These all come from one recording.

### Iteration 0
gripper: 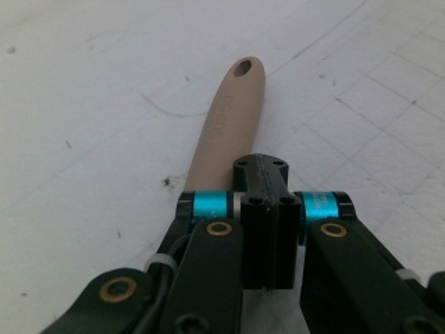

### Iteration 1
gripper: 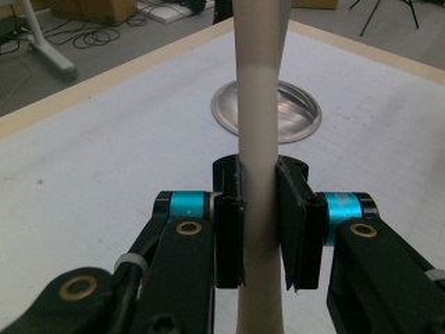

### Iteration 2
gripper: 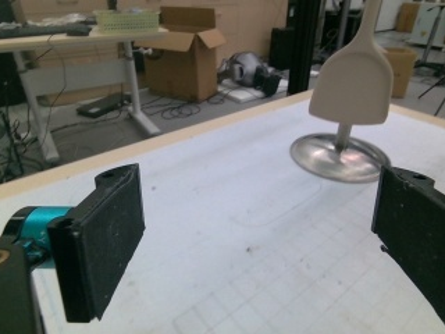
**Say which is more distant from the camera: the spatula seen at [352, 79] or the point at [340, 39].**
The point at [340, 39].

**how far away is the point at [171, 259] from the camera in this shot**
Roughly 289 millimetres.

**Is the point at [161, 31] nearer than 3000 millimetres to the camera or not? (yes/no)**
Yes.

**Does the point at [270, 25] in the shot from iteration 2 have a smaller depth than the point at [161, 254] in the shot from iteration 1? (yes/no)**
No.

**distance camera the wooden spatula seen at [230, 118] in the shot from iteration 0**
Roughly 106 millimetres.

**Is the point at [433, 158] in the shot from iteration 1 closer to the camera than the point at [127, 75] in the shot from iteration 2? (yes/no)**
Yes.

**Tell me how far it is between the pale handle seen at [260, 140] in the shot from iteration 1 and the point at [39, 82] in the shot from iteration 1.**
Roughly 1747 millimetres.

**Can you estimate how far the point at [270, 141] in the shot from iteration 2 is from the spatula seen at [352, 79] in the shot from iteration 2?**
Roughly 164 millimetres.

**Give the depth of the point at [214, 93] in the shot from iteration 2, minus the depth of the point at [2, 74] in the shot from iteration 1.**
946 millimetres.

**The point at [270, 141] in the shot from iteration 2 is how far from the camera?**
Roughly 508 millimetres.

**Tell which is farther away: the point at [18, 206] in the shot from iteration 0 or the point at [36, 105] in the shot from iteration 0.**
The point at [36, 105] in the shot from iteration 0.

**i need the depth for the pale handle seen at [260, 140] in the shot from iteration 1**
Roughly 95 millimetres.

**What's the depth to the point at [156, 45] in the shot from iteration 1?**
Roughly 1853 millimetres.

